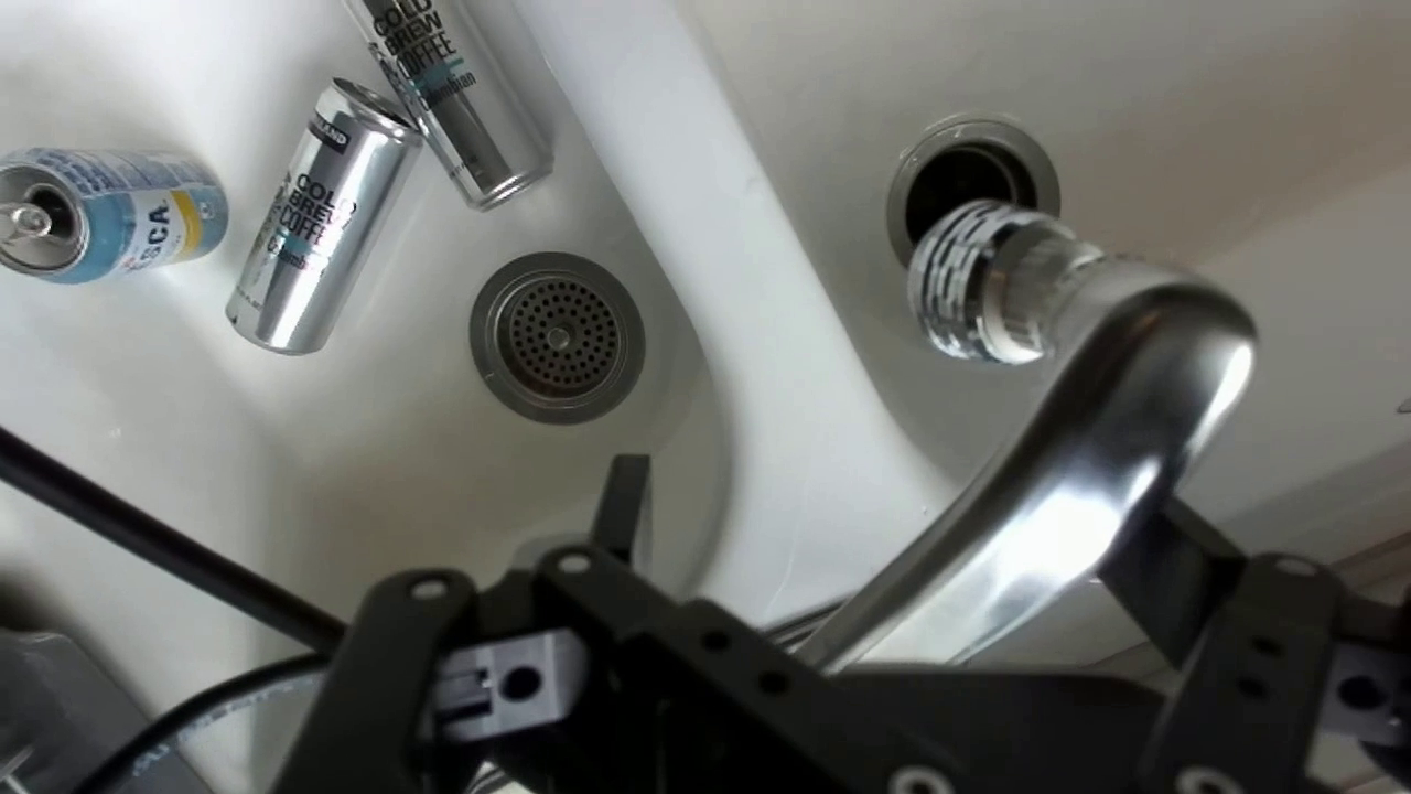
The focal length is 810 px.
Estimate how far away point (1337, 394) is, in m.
0.361
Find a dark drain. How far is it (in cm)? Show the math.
Position in the image: (970, 182)
Opposite edges: (886, 203), (1045, 153)
Apparent span = sqrt((1045 - 886)^2 + (203 - 153)^2) = 167 px
True span ≈ 10.9 cm
Depth = focal length * true span / apparent span = 810 * 10.9 / 167 = 52.9 cm
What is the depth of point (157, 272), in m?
0.496
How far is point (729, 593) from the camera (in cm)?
34.5
